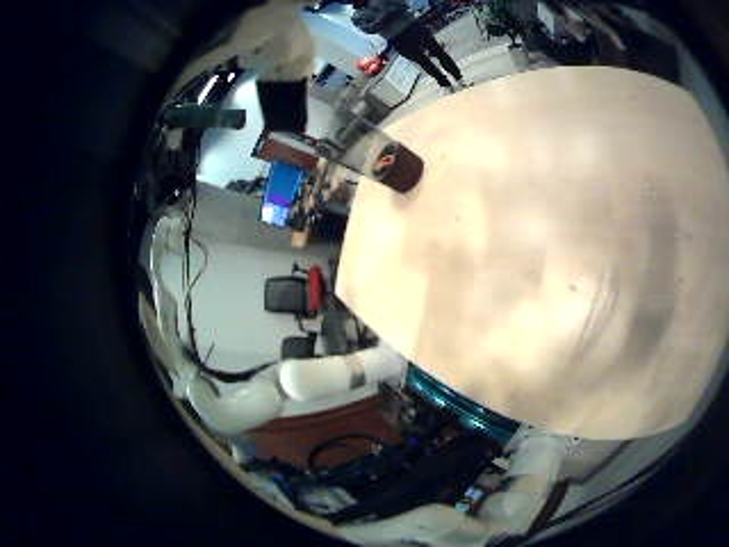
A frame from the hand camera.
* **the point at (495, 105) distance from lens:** 33.4 centimetres
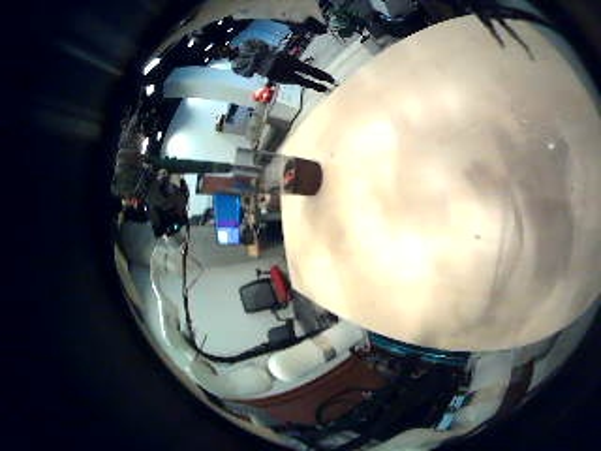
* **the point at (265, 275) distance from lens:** 192.6 centimetres
